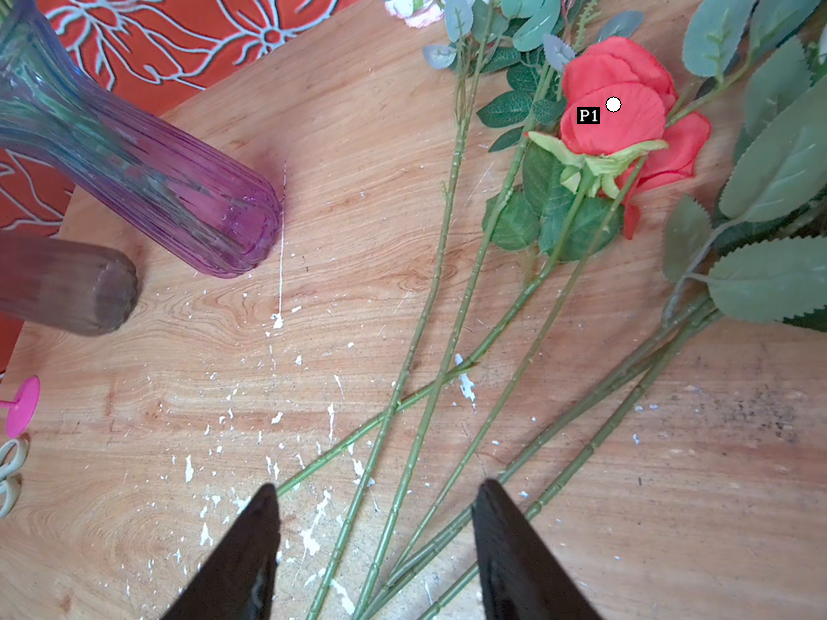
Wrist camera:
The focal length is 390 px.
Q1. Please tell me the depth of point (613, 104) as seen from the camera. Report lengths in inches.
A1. Approx. 8 inches

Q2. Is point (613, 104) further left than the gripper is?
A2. Nope

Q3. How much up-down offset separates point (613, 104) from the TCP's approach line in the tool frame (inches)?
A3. Up by 3 inches

